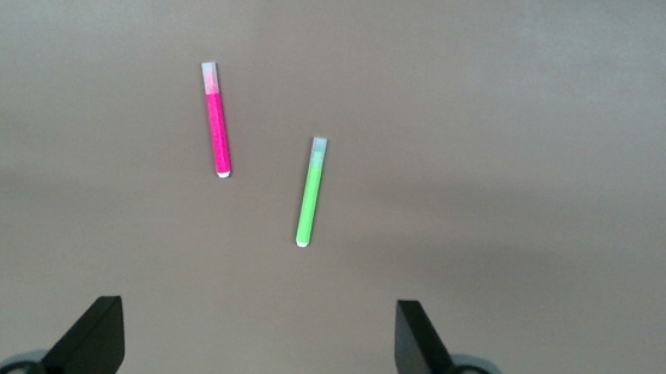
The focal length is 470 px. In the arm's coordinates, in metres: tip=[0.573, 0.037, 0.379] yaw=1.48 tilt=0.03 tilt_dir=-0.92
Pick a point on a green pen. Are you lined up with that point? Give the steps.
Green pen: at (320, 143)
Where the gripper would land: (289, 148)
Error right in the picture ≈ 0.035 m
Error up in the picture ≈ 0.007 m
Picture right, in the arm's axes = (cos(yaw), sin(yaw)) = (cos(1.48), sin(1.48)) = (0.091, 0.996)
Picture up, in the arm's axes = (-sin(yaw), cos(yaw)) = (-0.996, 0.091)
Move = error right · picture right + error up · picture up = 0.035 · (0.091, 0.996) + 0.007 · (-0.996, 0.091) = (-0.004, 0.035) m
Target = tip + move = (0.573, 0.037) + (-0.004, 0.035) = (0.569, 0.072) m
Distance to move = √((-0.004)² + 0.035²) = 0.035 m
Lined up (within 0.02 m)? 0.035 ≥ 0.02, so no
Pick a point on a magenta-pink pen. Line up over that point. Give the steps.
Magenta-pink pen: at (222, 157)
Where the gripper would land: (289, 148)
Error right in the picture ≈ -0.078 m
Error up in the picture ≈ -0.007 m
Picture right, in the arm's axes = (cos(yaw), sin(yaw)) = (cos(1.48), sin(1.48)) = (0.091, 0.996)
Picture up, in the arm's axes = (-sin(yaw), cos(yaw)) = (-0.996, 0.091)
Move = error right · picture right + error up · picture up = -0.078 · (0.091, 0.996) + (-0.007) · (-0.996, 0.091) = (0.000, -0.078) m
Target = tip + move = (0.573, 0.037) + (0.000, -0.078) = (0.573, -0.041) m
Distance to move = √(0.000² + (-0.078)²) = 0.078 m
Lined up to begin with (within 0.02 m)? 0.078 ≥ 0.02, so no
